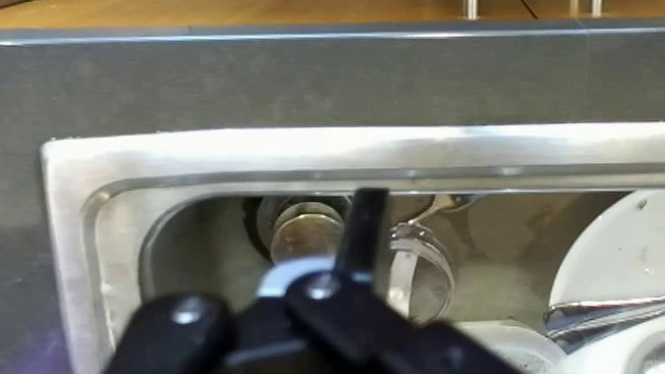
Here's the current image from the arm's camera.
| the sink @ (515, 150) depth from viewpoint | 36 cm |
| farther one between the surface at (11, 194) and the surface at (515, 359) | the surface at (515, 359) |
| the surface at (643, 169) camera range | 36 cm |
